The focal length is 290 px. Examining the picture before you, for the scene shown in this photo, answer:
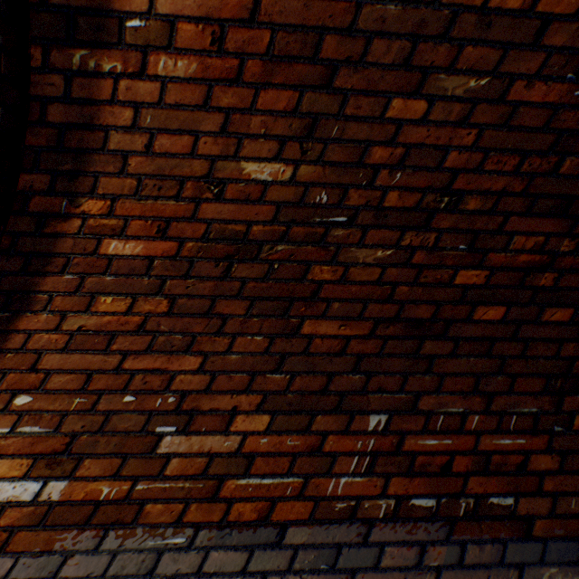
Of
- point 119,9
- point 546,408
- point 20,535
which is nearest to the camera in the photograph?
point 119,9

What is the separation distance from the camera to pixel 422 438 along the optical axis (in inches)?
50.9

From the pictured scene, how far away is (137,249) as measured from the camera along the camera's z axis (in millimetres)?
1273

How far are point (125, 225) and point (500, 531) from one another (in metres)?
2.06

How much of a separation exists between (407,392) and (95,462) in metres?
1.36

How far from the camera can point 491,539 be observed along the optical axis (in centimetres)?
121

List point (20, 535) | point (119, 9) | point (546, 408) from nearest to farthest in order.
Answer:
point (119, 9)
point (20, 535)
point (546, 408)

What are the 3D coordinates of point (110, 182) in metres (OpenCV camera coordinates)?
(-0.75, -0.45, 1.21)

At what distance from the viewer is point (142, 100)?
1.12 metres

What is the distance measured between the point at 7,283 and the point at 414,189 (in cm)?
183

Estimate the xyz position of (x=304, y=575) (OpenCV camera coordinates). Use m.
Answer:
(0.06, 1.12, 1.13)

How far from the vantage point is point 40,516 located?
1127mm

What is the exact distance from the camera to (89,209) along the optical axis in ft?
4.05

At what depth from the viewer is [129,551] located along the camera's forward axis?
3.66 feet

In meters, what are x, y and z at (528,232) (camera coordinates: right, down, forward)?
(1.12, -0.27, 1.36)

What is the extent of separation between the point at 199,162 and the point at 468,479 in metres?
1.78

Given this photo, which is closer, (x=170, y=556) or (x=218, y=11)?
(x=218, y=11)

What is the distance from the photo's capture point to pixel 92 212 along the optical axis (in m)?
1.24

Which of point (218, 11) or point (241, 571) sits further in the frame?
point (241, 571)

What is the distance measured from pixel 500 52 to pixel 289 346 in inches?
56.0

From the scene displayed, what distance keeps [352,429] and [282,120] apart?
4.39 feet

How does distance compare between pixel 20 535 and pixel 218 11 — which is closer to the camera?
pixel 218 11

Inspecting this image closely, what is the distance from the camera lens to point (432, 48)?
3.54ft
